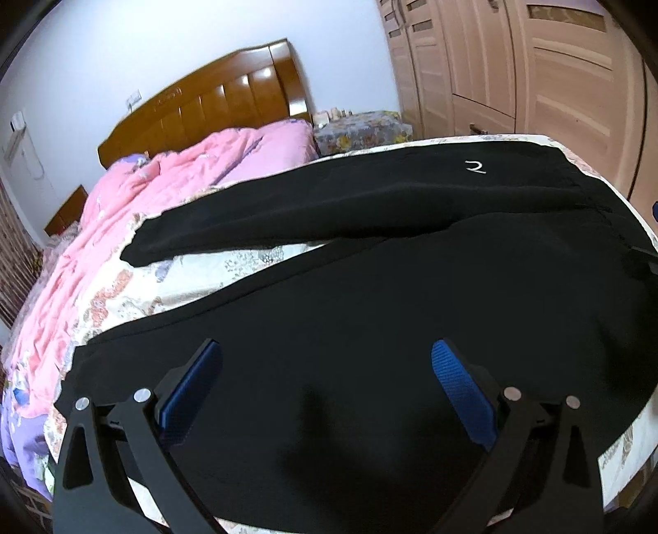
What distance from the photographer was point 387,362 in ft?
0.58

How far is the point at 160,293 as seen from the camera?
0.31 m

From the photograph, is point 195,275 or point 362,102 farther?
point 362,102

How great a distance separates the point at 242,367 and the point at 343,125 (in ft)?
5.12

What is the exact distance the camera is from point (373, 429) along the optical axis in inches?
5.81

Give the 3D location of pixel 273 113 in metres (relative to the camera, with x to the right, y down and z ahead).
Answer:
(-0.354, -1.020, 1.381)

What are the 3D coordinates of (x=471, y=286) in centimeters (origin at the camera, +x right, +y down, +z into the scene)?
(12.4, 1.3, 19.5)

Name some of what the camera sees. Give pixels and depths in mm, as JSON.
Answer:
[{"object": "small white logo", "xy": [476, 168], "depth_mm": 321}, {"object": "floral bed cover", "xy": [173, 288], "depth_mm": 316}]

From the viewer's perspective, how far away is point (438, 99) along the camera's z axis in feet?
3.04

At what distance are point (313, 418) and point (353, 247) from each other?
0.17 metres

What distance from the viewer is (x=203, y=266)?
0.34m

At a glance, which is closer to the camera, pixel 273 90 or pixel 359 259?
pixel 359 259

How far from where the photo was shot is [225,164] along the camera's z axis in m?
0.95

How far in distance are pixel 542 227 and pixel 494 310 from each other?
4.90 inches

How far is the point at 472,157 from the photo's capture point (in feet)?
1.13

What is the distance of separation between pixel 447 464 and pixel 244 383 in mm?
173

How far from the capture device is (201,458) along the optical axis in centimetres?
15.2

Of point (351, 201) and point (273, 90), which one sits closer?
point (351, 201)
